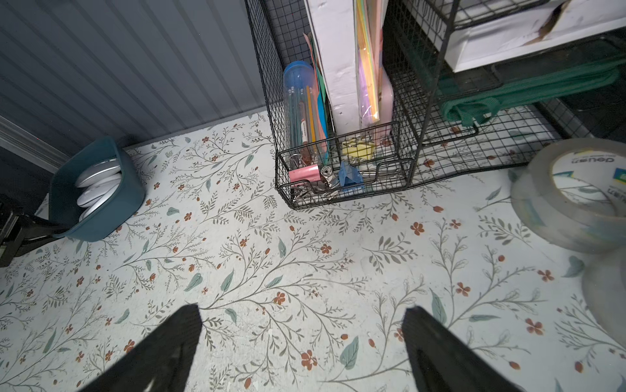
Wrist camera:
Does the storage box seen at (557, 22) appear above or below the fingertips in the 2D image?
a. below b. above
b
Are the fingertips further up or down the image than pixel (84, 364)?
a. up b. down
a
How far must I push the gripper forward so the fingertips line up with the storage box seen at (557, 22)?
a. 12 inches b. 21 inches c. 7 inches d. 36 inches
c
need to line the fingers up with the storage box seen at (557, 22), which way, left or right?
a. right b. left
a
